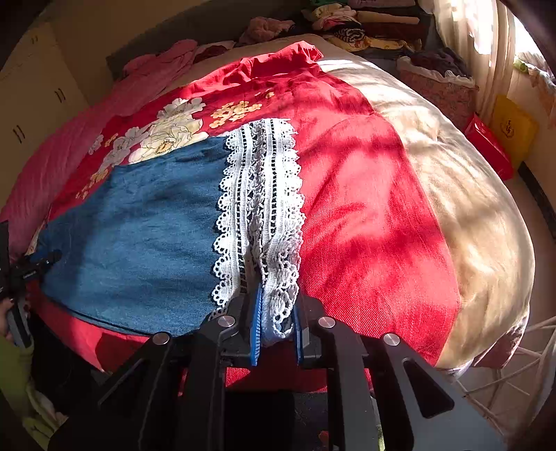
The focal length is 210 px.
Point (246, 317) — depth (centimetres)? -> 8.2cm
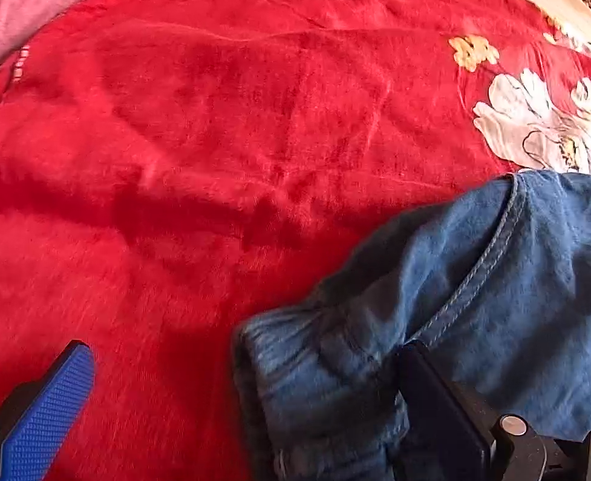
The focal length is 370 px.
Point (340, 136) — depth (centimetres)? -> 16.5cm
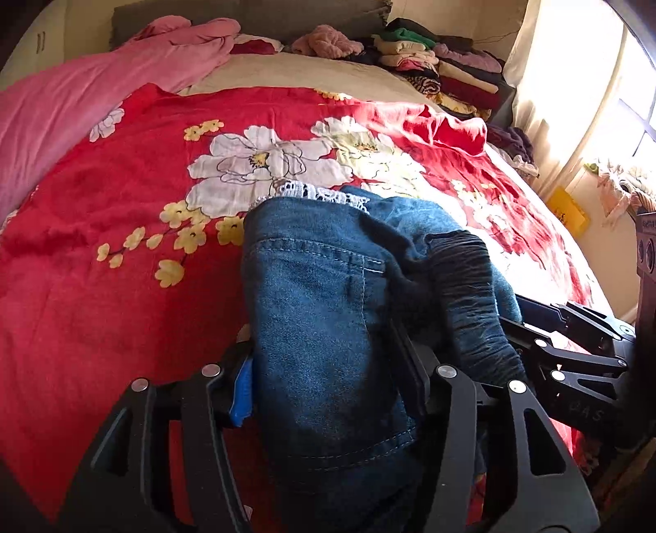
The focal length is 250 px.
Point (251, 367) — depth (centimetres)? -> 8.9cm
